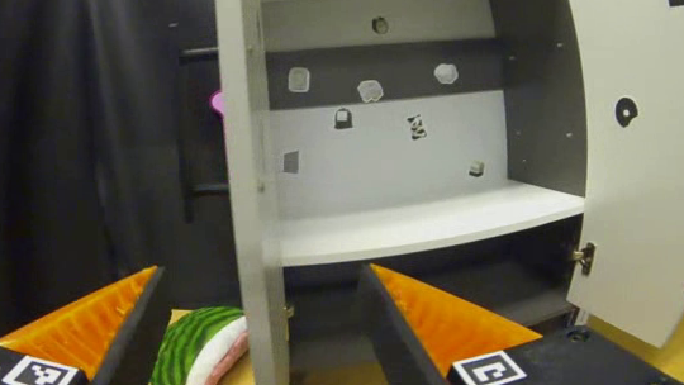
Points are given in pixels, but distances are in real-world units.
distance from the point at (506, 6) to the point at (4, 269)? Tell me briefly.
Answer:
approx 39.9 inches
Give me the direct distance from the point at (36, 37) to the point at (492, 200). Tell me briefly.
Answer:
I get 34.9 inches.
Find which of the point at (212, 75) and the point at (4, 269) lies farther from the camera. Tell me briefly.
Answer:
Probably the point at (212, 75).
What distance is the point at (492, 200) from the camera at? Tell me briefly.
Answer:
I'd estimate 27.0 inches.
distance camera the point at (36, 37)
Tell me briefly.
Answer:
20.5 inches from the camera.
